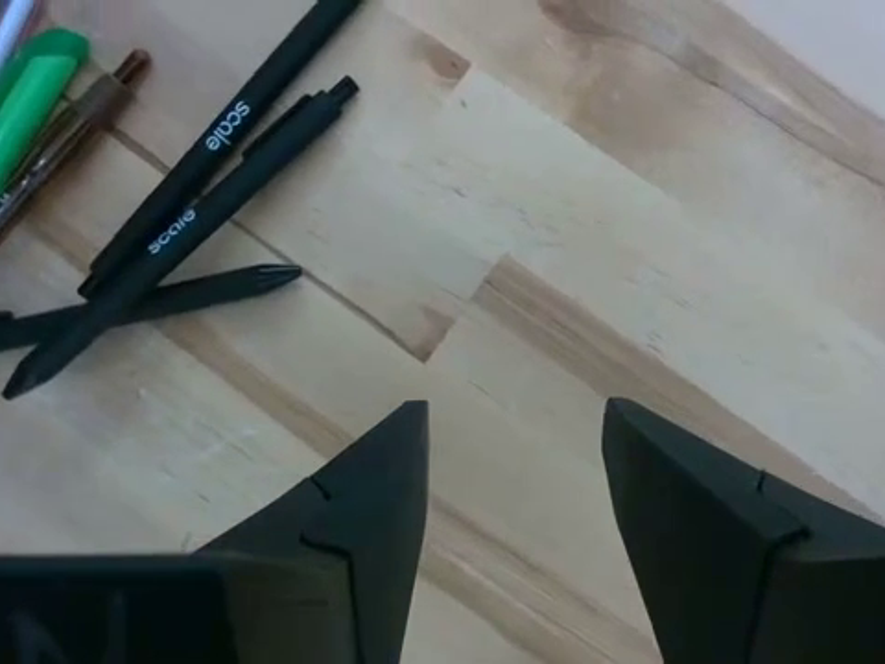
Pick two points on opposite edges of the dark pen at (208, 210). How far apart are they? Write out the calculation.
Physical size ~ 15.7 cm
Endpoints: (5, 396), (351, 81)
Apparent size = sqrt((351 - 5)**2 + (396 - 81)**2) = 468 px
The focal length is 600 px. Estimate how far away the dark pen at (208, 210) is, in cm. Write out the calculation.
Distance = focal length * physical size / apparent size = 600 * 15.7 / 468 = 20.1 cm
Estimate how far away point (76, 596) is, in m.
0.032
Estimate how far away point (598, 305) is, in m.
0.190
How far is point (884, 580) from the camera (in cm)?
4.6
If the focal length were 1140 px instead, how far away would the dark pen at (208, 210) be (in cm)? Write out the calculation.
Distance = focal length * physical size / apparent size = 1140 * 15.7 / 468 = 38.2 cm
